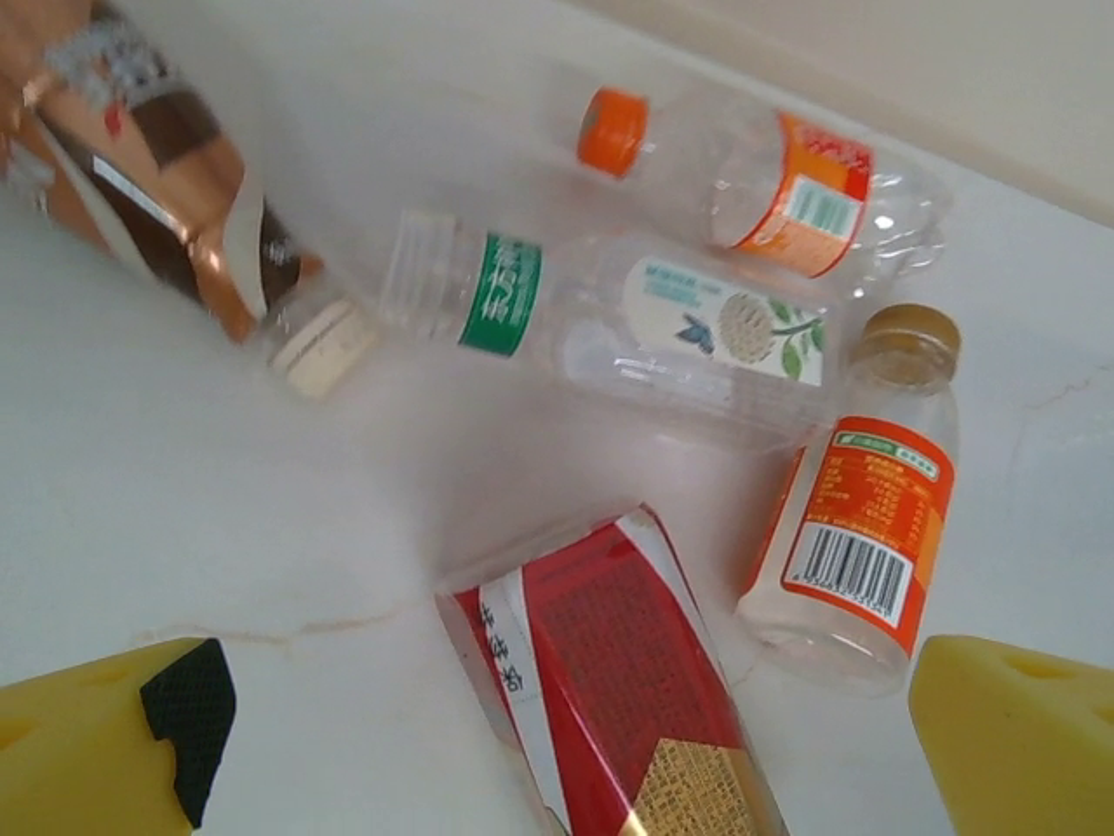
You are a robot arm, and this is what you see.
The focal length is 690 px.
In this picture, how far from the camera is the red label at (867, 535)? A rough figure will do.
0.23 meters
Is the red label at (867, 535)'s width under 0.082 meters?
yes
